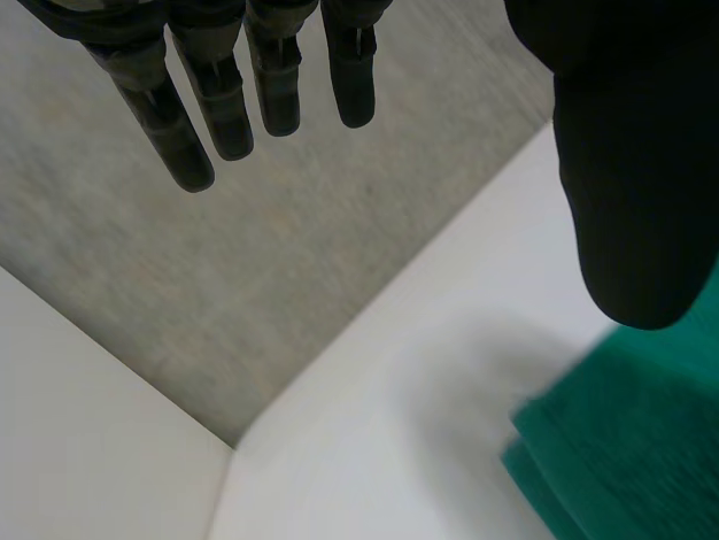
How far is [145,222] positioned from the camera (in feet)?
1.744

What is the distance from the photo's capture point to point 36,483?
0.352 metres

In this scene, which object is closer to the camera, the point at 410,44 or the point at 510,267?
the point at 510,267

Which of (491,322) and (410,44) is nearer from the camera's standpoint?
(491,322)

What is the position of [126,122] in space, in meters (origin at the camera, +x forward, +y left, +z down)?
(0.509, 0.263, -0.167)

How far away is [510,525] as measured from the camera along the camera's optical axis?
194 mm

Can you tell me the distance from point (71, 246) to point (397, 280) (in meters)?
0.389

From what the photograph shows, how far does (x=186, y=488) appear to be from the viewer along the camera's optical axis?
464mm

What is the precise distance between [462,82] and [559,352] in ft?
1.279

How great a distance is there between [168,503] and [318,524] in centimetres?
20.9

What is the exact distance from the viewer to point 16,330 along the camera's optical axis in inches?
18.02

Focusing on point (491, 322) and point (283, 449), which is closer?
point (491, 322)

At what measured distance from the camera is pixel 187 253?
543mm

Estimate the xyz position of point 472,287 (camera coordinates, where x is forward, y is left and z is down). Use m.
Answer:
(0.394, -0.099, 0.016)

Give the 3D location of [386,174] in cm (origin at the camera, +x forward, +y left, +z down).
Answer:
(54.7, -3.3, -11.6)

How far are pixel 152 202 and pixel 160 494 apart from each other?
31.6cm

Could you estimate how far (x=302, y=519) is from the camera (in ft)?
1.054

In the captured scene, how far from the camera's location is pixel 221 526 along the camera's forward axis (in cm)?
42.3

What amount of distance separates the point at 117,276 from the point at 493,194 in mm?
456

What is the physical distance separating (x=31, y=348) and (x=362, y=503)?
1.250 feet

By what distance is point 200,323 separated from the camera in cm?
56.1
